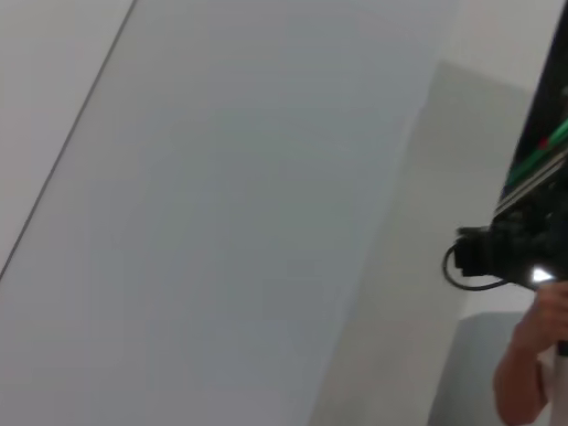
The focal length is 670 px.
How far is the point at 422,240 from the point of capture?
5.801ft

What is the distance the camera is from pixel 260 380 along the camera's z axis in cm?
75.6

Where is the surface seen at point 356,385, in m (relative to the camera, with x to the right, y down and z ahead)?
(0.180, 0.428, 1.652)

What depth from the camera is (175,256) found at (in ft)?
2.531

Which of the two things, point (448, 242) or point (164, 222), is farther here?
point (448, 242)

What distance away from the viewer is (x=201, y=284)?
0.769m

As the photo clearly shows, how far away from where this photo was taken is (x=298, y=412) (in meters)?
0.756

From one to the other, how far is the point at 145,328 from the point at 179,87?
28.6 centimetres

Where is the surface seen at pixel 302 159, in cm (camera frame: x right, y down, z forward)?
(2.3, -6.5, 81.0)

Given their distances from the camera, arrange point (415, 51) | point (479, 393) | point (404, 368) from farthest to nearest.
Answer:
point (479, 393) → point (404, 368) → point (415, 51)

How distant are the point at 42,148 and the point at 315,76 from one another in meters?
0.330

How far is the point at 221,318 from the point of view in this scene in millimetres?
763

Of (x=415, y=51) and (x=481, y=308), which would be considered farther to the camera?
(x=481, y=308)

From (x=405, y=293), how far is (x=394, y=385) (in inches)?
9.27

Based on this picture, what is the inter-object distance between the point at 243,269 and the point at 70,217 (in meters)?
0.205

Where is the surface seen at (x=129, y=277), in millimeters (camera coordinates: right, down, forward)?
(-175, 74, 762)

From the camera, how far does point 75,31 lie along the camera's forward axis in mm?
701

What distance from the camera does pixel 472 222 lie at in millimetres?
1801

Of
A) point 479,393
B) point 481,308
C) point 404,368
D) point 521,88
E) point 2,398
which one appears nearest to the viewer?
point 2,398

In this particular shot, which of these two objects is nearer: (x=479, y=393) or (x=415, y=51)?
(x=415, y=51)

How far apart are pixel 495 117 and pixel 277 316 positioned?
1.330 m

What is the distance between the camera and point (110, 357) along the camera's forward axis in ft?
2.438

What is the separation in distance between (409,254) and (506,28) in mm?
747
